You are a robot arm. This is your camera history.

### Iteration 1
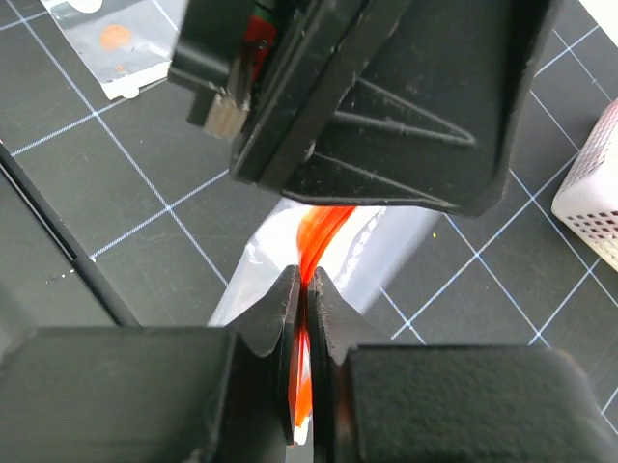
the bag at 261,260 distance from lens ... 0.326 m.

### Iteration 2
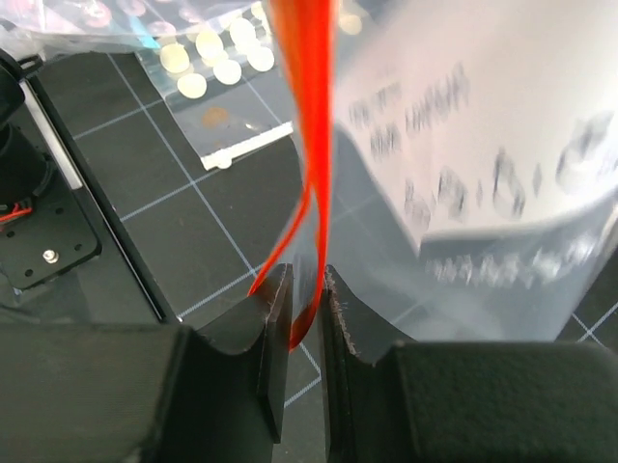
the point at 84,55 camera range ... 0.397 m.

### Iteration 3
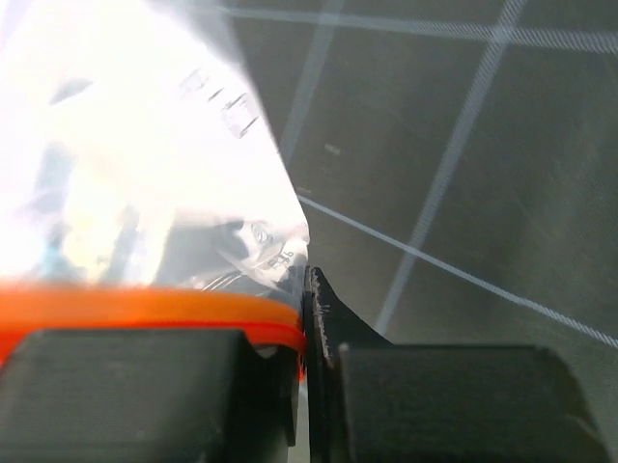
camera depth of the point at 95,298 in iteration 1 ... 0.287 m.
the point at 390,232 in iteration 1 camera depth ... 0.365 m.
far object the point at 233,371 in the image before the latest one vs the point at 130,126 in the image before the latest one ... The point at 130,126 in the image before the latest one.
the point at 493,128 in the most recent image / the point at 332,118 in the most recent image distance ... 0.091 m.
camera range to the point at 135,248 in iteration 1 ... 0.305 m.
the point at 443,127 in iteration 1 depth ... 0.087 m.
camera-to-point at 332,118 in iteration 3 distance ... 0.225 m.
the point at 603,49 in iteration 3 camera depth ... 0.148 m.
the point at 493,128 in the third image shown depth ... 0.171 m.
